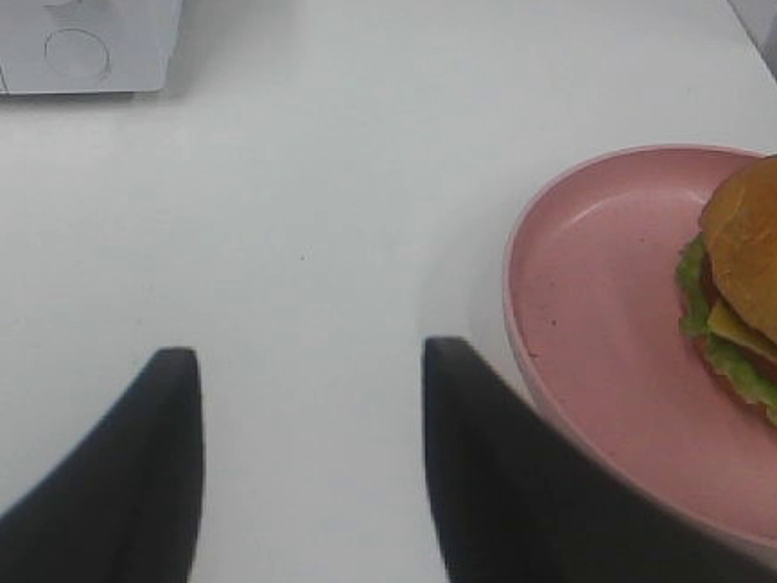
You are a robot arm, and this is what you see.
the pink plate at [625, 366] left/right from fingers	14.8 cm to the right.
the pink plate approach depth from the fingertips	23.5 cm.
